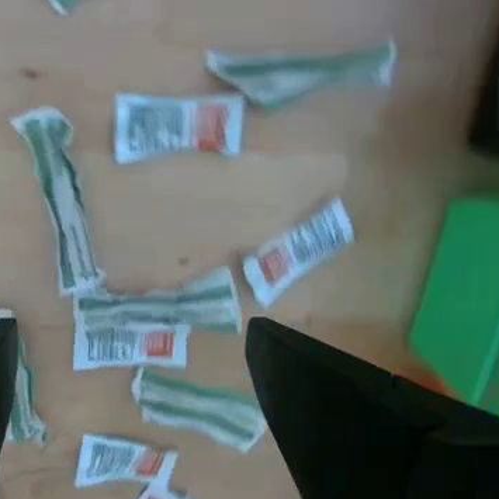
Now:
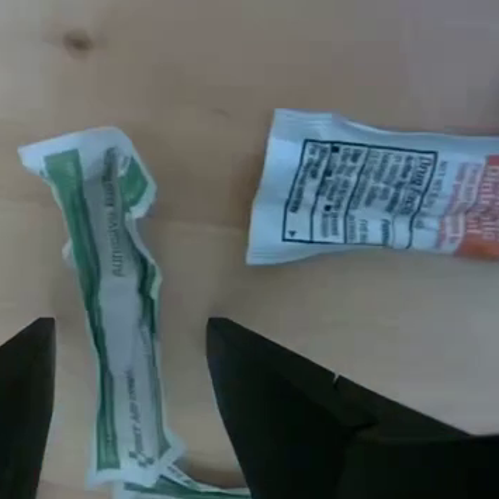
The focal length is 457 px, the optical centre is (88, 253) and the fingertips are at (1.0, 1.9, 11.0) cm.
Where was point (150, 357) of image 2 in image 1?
[81, 219]
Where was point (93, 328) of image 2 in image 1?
[51, 205]
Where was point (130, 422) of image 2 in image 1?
[77, 255]
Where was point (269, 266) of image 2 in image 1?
[126, 164]
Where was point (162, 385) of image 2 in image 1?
[90, 239]
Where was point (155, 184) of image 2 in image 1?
[73, 128]
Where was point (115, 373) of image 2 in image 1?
[66, 227]
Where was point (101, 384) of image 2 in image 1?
[59, 234]
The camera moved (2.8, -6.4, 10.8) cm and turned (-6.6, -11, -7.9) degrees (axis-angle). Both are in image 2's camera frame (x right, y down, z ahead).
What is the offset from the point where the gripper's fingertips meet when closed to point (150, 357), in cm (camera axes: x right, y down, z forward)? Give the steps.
Match in image 1: (81, 219)
Lens distortion: small
Without the rotation = (81, 219) rotated by (6.6, 11, 7.9) degrees = (179, 170)
Disparity in y = 170 - 357 = -187 px
Pixels from centre = 170 - 253 = -83 px
Depth = (focal length · move down - pixels from centre · move ahead) / disparity = (457 · (-6.4) - (-83) · 10.8) / (-187) = (-2924.8 - (-896.4)) / (-187) = -2028.4 / (-187) = 10.8 cm
Right of the camera = (x - centre x) · depth / focal length = (150 - 88) · 10.8 / 457 = 1.5 cm
Down from the camera = (y - centre y) · depth / focal length = (357 - 253) · 10.8 / 457 = 2.5 cm
From the fingertips = (right, down, depth) - fingertips = (1.5, 2.5, 10.8) - (1.0, 1.9, 11.0) = (0.5, 0.6, -0.2) cm
If I closed now, would that point be between the fingertips? yes
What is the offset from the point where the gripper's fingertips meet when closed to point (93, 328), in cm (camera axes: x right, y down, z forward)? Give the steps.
Match in image 1: (51, 205)
Lens distortion: small
Without the rotation = (51, 205) rotated by (6.6, 11, 7.9) degrees = (150, 152)
Disparity in y = 152 - 328 = -176 px
Pixels from centre = 152 - 253 = -101 px
Depth = (focal length · move down - pixels from centre · move ahead) / disparity = (457 · (-6.4) - (-101) · 10.8) / (-176) = (-2924.8 - (-1090.8)) / (-176) = -1834 / (-176) = 10.4 cm
Right of the camera = (x - centre x) · depth / focal length = (93 - 88) · 10.4 / 457 = 0.1 cm
Down from the camera = (y - centre y) · depth / focal length = (328 - 253) · 10.4 / 457 = 1.7 cm
From the fingertips = (right, down, depth) - fingertips = (0.1, 1.7, 10.4) - (1.0, 1.9, 11.0) = (-0.9, -0.2, -0.6) cm
If I closed now, would that point be between the fingertips? yes
